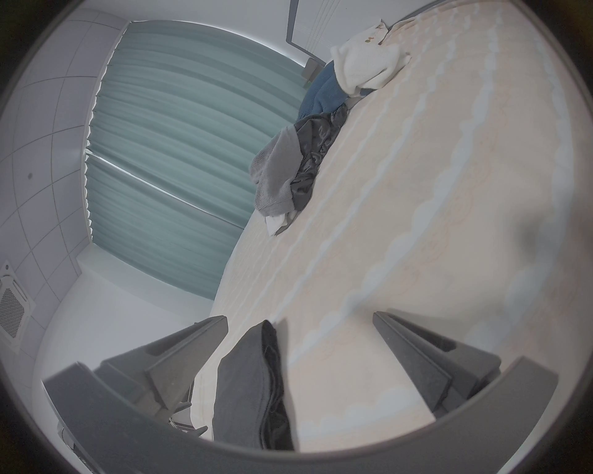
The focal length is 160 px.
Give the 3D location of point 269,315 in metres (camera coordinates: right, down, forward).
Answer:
(-0.043, 0.126, 0.240)

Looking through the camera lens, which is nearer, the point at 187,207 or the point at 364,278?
the point at 364,278

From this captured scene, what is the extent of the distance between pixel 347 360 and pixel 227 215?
1.81 meters

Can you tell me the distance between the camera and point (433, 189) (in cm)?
9.0

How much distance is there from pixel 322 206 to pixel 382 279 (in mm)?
155

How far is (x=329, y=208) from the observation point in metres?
0.22

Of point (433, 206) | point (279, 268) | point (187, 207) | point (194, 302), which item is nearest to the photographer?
point (433, 206)

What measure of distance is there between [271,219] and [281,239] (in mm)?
49

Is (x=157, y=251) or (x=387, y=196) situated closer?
(x=387, y=196)

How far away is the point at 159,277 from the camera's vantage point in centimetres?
206.4

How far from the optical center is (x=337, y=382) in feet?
0.30

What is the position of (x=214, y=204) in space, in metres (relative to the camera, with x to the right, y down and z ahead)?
(-0.883, -0.357, 1.596)

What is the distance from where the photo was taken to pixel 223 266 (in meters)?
2.07

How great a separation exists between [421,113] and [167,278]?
303.9 cm

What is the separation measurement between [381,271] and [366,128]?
0.23 metres

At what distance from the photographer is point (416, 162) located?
110 mm

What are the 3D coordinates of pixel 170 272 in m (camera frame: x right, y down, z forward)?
(-1.906, 0.539, 2.029)

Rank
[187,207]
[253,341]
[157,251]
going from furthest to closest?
1. [157,251]
2. [187,207]
3. [253,341]

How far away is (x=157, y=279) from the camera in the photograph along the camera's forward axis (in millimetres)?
2087

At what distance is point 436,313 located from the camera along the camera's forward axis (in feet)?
0.21

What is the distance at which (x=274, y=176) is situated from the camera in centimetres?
29.9

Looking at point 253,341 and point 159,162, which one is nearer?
point 253,341

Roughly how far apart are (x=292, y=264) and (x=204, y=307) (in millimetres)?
2784
